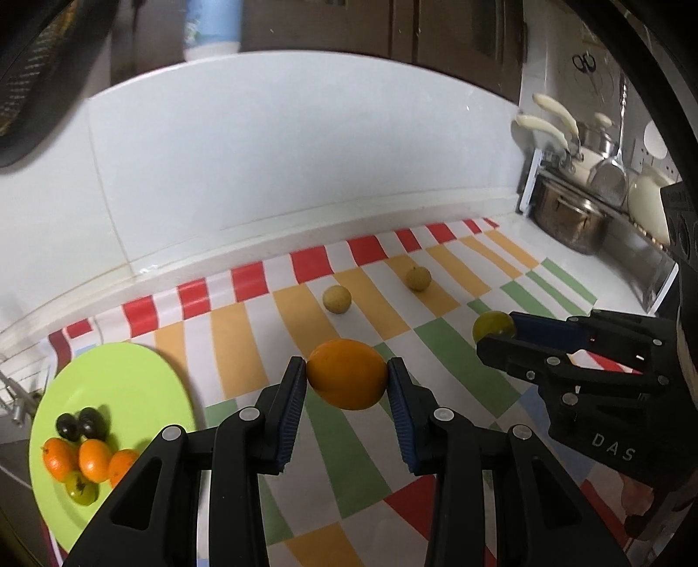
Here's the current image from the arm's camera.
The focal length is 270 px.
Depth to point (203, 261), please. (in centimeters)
25.4 cm or so.
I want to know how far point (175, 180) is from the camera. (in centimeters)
Roughly 20.2 cm.
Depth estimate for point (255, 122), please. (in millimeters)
It's about 208 mm away.
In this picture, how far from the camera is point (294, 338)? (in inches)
It's 9.3 in away.
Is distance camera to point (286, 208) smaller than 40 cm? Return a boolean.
true
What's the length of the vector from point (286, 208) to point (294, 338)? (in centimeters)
I'd say 14.7 cm.
